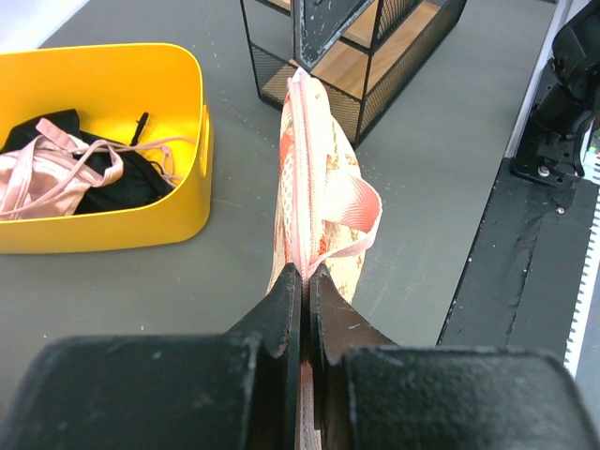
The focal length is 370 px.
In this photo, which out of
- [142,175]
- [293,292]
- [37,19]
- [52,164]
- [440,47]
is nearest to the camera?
[293,292]

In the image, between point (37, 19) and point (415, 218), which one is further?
point (37, 19)

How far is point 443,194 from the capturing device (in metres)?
0.445

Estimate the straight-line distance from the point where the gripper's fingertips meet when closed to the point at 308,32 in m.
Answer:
0.151

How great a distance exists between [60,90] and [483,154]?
21.05 inches

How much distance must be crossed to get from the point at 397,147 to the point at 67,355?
47.7 cm

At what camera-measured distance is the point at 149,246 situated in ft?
1.415

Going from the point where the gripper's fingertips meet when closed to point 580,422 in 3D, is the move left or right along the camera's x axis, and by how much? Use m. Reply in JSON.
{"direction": "right", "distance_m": 0.021}

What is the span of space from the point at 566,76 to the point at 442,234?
0.206 metres

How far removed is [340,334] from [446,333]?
1.124 ft

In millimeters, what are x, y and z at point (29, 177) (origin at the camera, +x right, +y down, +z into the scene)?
(-283, -49, 372)

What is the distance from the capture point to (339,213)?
0.142 meters

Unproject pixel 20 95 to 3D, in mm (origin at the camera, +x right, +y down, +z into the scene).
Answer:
(-349, -160, 443)

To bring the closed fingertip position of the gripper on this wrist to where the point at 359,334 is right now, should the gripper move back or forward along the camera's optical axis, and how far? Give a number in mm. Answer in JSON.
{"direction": "back", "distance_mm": 69}

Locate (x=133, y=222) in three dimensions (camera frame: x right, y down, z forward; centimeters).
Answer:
(-16.2, -0.3, 34.4)

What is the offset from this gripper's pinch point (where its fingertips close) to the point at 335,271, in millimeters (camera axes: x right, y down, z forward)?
(12, 0, 3)

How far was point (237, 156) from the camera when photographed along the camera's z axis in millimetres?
478

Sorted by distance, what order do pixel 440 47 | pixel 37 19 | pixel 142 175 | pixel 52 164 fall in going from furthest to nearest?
1. pixel 37 19
2. pixel 440 47
3. pixel 142 175
4. pixel 52 164

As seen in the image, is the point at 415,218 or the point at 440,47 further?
the point at 440,47

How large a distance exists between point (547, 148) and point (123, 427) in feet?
1.750

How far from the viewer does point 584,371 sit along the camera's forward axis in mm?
357

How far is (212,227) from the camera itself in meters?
0.438

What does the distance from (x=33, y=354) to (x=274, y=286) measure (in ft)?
1.344

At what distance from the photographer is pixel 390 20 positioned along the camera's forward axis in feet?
1.066

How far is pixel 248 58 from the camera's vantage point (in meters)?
0.549

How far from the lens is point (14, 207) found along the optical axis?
35.6cm
